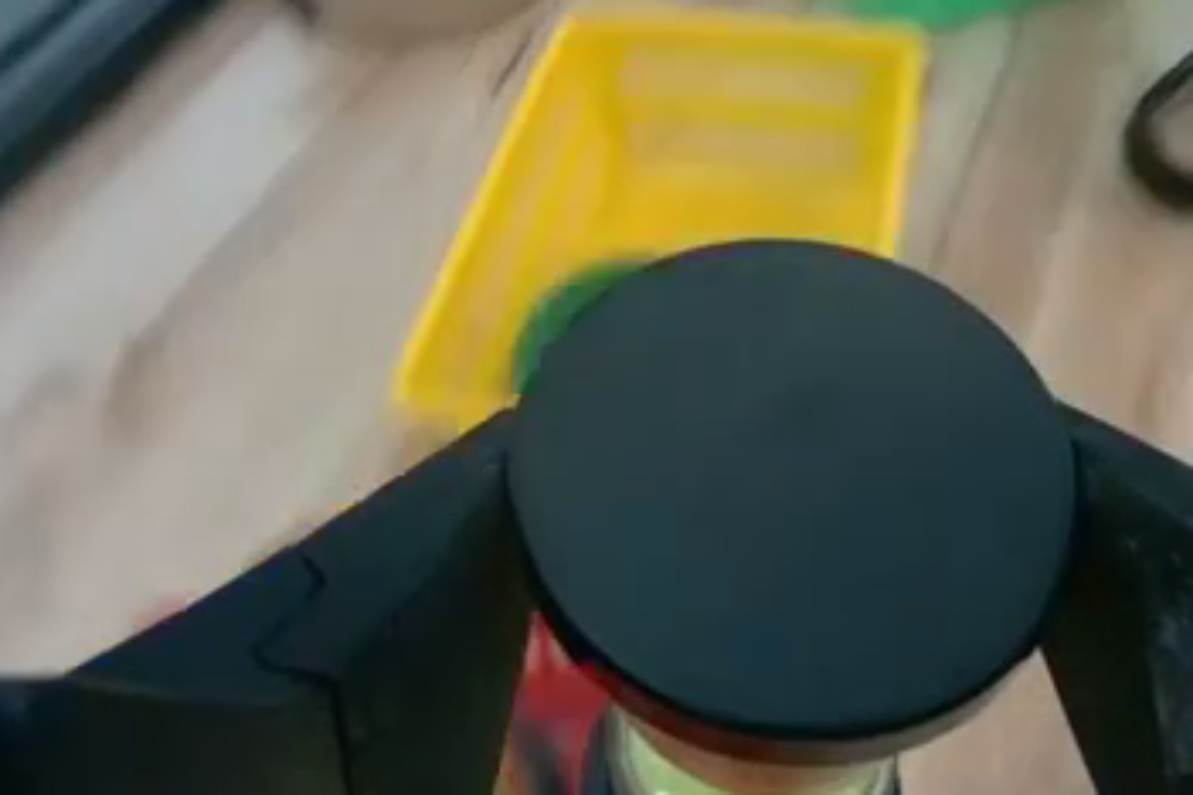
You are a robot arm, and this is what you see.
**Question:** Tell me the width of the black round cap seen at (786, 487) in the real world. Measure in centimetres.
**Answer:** Somewhere near 4.3 centimetres.

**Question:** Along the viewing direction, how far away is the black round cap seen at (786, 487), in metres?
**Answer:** 0.085 metres or so.

